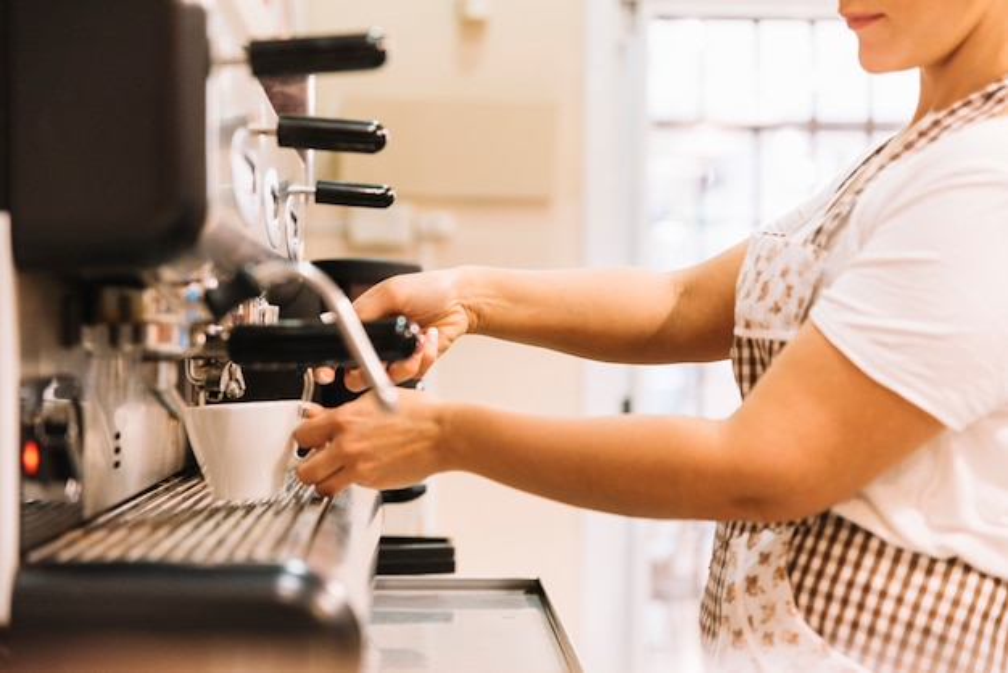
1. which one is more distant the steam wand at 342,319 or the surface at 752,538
surface at 752,538
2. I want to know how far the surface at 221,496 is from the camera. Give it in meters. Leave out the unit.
1.229
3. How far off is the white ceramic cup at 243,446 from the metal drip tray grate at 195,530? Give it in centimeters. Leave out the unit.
11.1
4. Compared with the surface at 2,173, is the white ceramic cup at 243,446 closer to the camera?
No
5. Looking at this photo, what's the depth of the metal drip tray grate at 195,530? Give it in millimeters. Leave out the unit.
1117
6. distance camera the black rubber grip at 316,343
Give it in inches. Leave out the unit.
43.6
